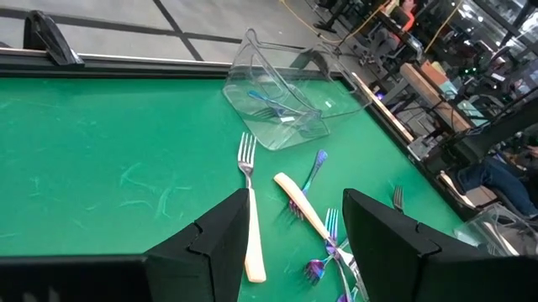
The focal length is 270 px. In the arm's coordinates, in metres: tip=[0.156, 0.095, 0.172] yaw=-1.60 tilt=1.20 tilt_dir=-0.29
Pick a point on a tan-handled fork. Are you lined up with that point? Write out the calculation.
Tan-handled fork: at (255, 268)
Spot straight below the gripper: below the image
Error right in the image ≈ 0.079 m
Error up in the image ≈ 0.046 m
Image right, in the arm's axes = (cos(yaw), sin(yaw)) = (cos(-1.60), sin(-1.60)) = (-0.029, -1.000)
Image up, in the arm's axes = (-sin(yaw), cos(yaw)) = (1.000, -0.029)
Move = error right × image right + error up × image up = 0.079 × (-0.029, -1.000) + 0.046 × (1.000, -0.029) = (0.044, -0.080) m
Goal = tip + move = (0.156, 0.095) + (0.044, -0.080) = (0.200, 0.015) m
Distance to move = √(0.044² + (-0.080)²) = 0.091 m
Lined up (within 0.02 m)? 0.091 ≥ 0.02, so no
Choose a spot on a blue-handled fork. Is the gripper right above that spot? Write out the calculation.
Blue-handled fork: at (322, 155)
Spot straight below the gripper: below the image
Error right in the image ≈ 0.213 m
Error up in the image ≈ 0.282 m
Image right, in the arm's axes = (cos(yaw), sin(yaw)) = (cos(-1.60), sin(-1.60)) = (-0.029, -1.000)
Image up, in the arm's axes = (-sin(yaw), cos(yaw)) = (1.000, -0.029)
Move = error right × image right + error up × image up = 0.213 × (-0.029, -1.000) + 0.282 × (1.000, -0.029) = (0.276, -0.221) m
Goal = tip + move = (0.156, 0.095) + (0.276, -0.221) = (0.432, -0.126) m
Distance to move = √(0.276² + (-0.221)²) = 0.354 m
Lined up (within 0.02 m)? 0.354 ≥ 0.02, so no
